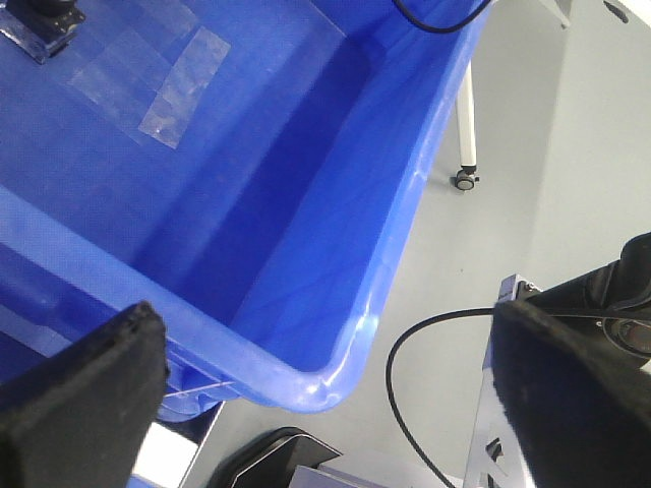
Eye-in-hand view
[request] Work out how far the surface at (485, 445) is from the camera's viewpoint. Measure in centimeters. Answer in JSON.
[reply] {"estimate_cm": 51.9}
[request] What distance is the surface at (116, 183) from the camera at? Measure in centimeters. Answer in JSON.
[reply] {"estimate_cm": 34.8}
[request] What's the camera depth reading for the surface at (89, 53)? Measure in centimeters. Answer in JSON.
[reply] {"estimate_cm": 37.1}
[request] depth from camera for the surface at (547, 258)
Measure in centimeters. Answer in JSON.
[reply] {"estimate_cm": 173.3}
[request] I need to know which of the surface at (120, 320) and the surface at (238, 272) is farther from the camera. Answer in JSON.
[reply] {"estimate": "surface at (238, 272)"}
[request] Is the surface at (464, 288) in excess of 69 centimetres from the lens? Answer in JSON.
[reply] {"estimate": true}
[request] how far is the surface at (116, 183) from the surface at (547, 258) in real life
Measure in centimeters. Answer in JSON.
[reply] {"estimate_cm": 166.4}
